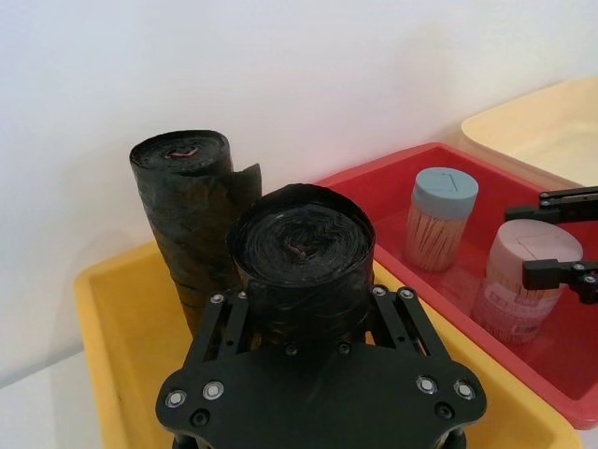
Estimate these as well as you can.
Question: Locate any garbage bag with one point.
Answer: column 300, row 246

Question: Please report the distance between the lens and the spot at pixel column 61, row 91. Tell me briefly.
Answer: Somewhere near 206 mm.

